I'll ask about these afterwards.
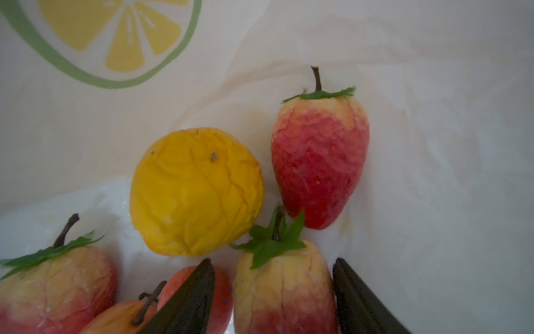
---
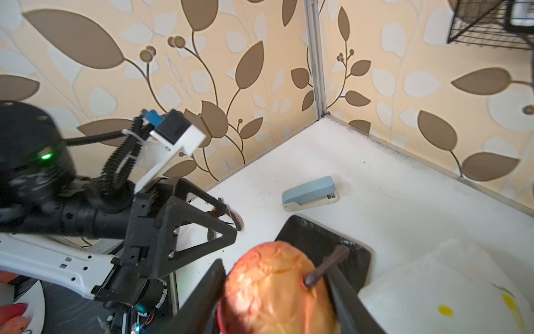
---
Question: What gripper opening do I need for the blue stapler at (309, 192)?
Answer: 69 mm

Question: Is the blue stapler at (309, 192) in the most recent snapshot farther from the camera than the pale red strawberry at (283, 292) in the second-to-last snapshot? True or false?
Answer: True

